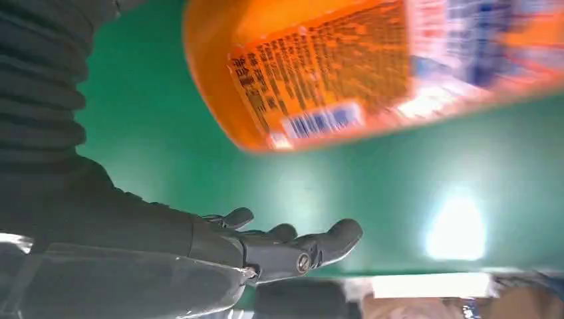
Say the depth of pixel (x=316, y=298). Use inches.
Looks like 31.6 inches.
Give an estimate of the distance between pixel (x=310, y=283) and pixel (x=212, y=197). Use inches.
It comes to 23.1 inches.
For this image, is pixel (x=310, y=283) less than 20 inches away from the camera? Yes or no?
no
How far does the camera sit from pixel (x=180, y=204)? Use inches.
Its depth is about 15.5 inches.
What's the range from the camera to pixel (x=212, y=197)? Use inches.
It's roughly 14.2 inches from the lens.
